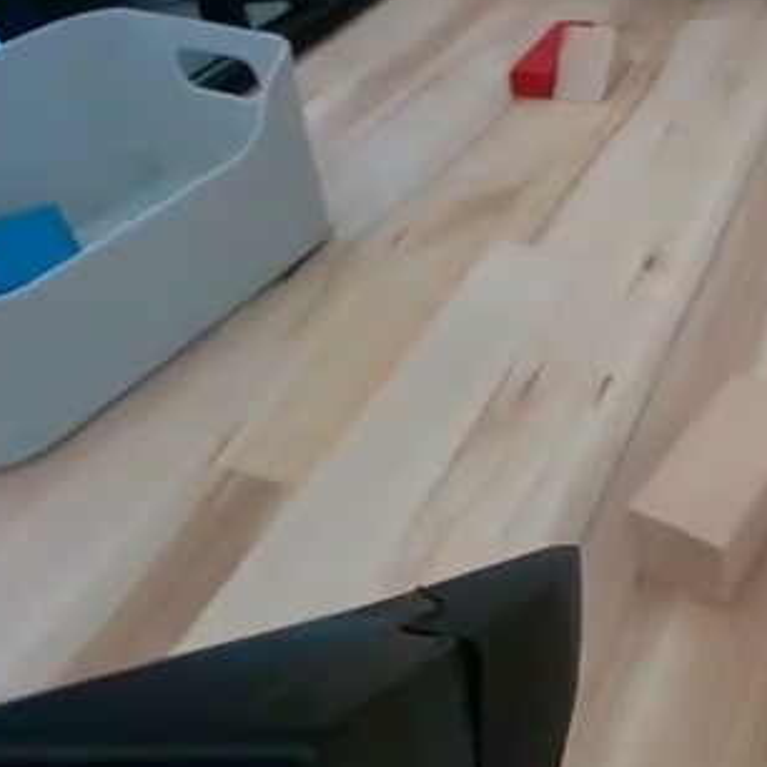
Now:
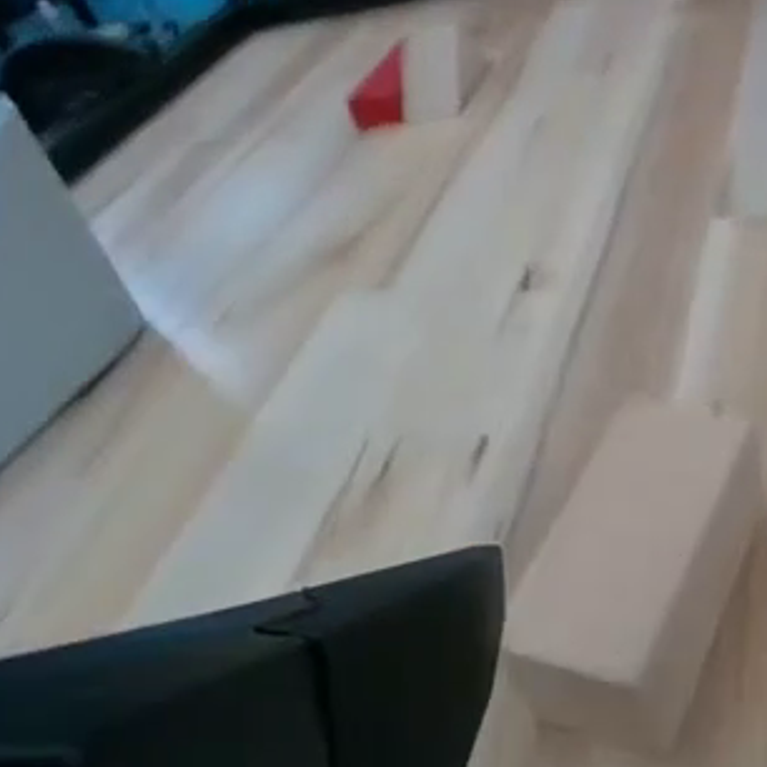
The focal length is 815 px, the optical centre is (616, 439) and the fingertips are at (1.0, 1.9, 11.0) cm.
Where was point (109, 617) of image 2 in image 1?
[315, 457]
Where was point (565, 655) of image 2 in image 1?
[678, 522]
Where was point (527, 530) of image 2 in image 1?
[639, 452]
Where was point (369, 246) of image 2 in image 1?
[522, 204]
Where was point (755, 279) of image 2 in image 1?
out of view
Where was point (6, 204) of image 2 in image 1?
[271, 124]
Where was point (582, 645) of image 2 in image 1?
[689, 521]
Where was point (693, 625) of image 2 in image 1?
[757, 526]
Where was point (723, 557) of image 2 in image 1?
out of view
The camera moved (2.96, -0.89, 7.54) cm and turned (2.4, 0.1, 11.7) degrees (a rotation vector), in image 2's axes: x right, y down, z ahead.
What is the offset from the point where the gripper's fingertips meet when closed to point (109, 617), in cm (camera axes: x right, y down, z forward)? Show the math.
In image 1: (315, 457)
Lens distortion: small
With the camera's turn undone = (315, 457) rotated by (-2.4, -0.1, -11.7) degrees = (326, 552)
Disparity in x = 326 - 109 = 217 px
Pixels from centre = 326 - 616 = -290 px
Depth = (focal length * move right - pixels from centre * move ahead) / disparity = (815 * 2.96 - (-290) * 7.54) / 217 = (2412.4 - (-2186.6)) / 217 = 4599 / 217 = 21.2 cm
Right of the camera ≈ -13.4 cm
Down from the camera ≈ 4.7 cm
From the fingertips = (right, down, depth) - fingertips = (-13.4, 4.7, 21.2) - (1.0, 1.9, 11.0) = (-14.4, 2.8, 10.2) cm
If I closed now, would that point be between the fingertips? no
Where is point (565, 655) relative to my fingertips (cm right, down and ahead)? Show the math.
In image 1: (678, 522)
Lens distortion: small
With the camera's turn undone = (678, 522) rotated by (-2.4, -0.1, -11.7) degrees = (696, 542)
Disparity in x = 696 - 565 = 131 px
Pixels from centre = 696 - 616 = 80 px
Depth = (focal length * move right - pixels from centre * move ahead) / disparity = (815 * 2.96 - 80 * 7.54) / 131 = (2412.4 - 603.2) / 131 = 1809.2 / 131 = 13.8 cm
Right of the camera = (x - centre x) * depth / focal length = (565 - 616) * 13.8 / 815 = -0.9 cm
Down from the camera = (y - centre y) * depth / focal length = (655 - 439) * 13.8 / 815 = 3.7 cm
From the fingertips = (right, down, depth) - fingertips = (-0.9, 3.7, 13.8) - (1.0, 1.9, 11.0) = (-1.9, 1.8, 2.8) cm
If I closed now, would that point be between the fingertips? no
